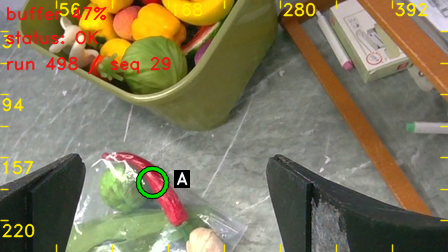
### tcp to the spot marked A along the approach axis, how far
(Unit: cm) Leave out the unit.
12.6

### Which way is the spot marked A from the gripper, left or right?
left

